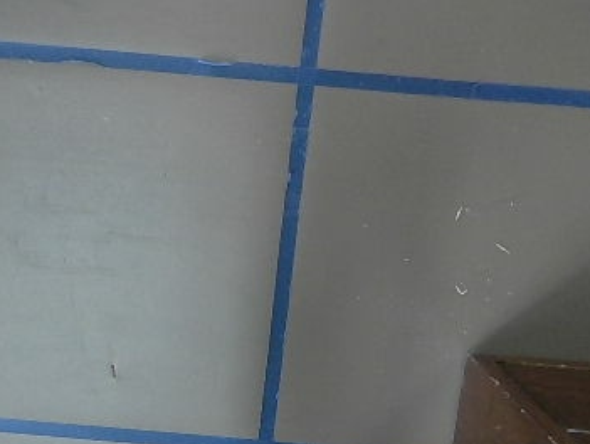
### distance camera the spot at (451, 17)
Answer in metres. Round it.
approx. 0.47 m

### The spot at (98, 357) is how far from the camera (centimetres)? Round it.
approx. 49 cm

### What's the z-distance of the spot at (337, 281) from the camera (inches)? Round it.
approx. 19 in

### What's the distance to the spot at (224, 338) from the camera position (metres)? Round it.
approx. 0.49 m

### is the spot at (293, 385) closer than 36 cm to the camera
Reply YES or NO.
NO

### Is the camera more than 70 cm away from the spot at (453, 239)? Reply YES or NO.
NO

